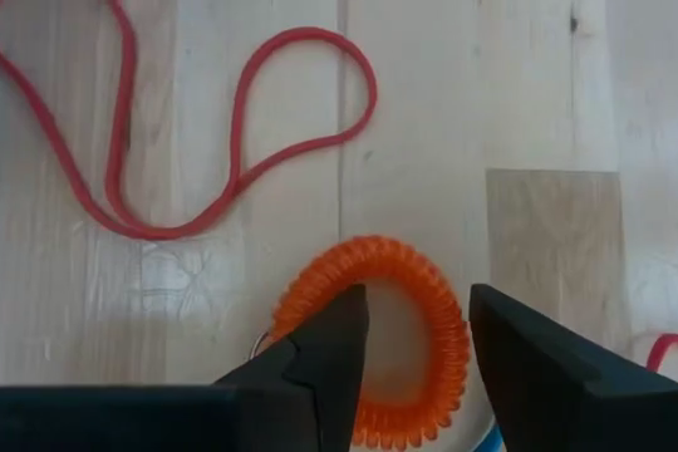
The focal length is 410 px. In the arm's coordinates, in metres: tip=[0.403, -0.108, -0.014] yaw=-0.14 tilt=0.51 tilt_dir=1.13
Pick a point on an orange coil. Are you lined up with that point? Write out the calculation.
Orange coil: pixel (372, 258)
Where the gripper would land: (421, 300)
Error right in the image ≈ -0.015 m
Error up in the image ≈ 0.010 m
Image right, in the arm's axes = (cos(yaw), sin(yaw)) = (cos(-0.14), sin(-0.14)) = (0.990, -0.140)
Image up, in the arm's axes = (-sin(yaw), cos(yaw)) = (0.140, 0.990)
Move = error right × image right + error up × image up = -0.015 × (0.990, -0.140) + 0.010 × (0.140, 0.990) = (-0.013, 0.012) m
Goal = tip + move = (0.403, -0.108) + (-0.013, 0.012) = (0.390, -0.096) m
Distance to move = √((-0.013)² + 0.012²) = 0.018 m
Lined up (within 0.02 m)? 0.018 < 0.02, so yes
